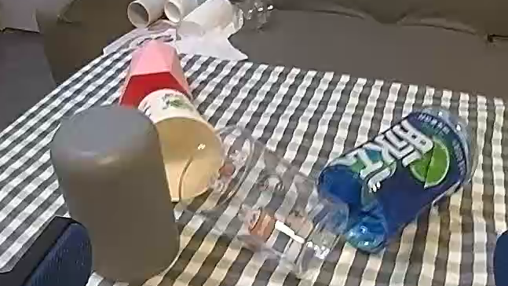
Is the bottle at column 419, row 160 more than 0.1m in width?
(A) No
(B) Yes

(A)

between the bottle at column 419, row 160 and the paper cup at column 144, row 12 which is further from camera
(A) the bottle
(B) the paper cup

(B)

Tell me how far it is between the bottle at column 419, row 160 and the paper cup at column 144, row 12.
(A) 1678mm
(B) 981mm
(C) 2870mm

(B)

